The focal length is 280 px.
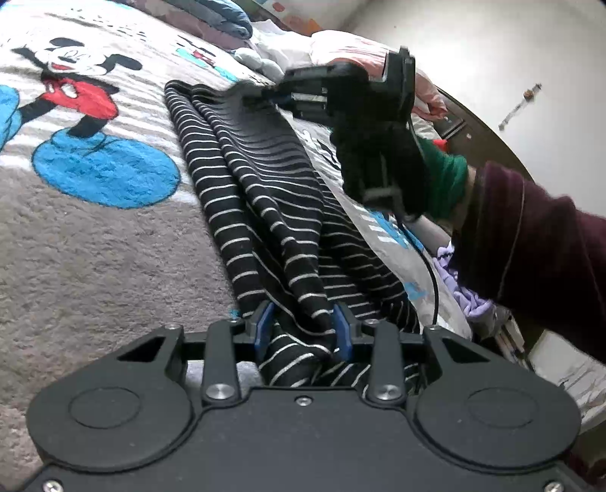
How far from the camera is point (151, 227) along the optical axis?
0.147 metres

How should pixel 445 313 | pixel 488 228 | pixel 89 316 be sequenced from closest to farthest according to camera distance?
pixel 89 316 → pixel 488 228 → pixel 445 313

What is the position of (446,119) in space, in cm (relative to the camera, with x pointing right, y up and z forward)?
(71.9, 63.2, 120.7)

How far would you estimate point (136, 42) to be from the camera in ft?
1.171

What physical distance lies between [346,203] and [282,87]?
231 millimetres

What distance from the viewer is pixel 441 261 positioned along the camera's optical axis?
0.620m

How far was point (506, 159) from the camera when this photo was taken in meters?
1.036

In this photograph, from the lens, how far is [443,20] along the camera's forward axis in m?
1.213

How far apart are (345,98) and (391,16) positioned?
1.954 m

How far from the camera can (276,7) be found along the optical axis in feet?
4.223

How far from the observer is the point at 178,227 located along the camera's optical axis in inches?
6.47

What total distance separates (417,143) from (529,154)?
130.2cm

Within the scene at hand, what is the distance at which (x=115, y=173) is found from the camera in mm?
150

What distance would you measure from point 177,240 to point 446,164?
24.5 cm

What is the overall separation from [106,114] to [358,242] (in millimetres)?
271

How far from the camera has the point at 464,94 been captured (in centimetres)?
119.3

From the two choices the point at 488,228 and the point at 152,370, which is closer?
the point at 152,370

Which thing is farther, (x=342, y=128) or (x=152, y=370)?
(x=342, y=128)

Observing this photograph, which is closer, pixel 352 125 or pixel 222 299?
pixel 222 299

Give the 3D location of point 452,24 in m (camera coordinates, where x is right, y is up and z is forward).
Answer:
(0.920, 1.366, 1.181)

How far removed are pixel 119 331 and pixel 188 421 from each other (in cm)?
7.4

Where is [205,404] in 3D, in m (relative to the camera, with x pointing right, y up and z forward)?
(-0.023, -0.037, 0.054)

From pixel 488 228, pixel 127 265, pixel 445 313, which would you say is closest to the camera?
pixel 127 265
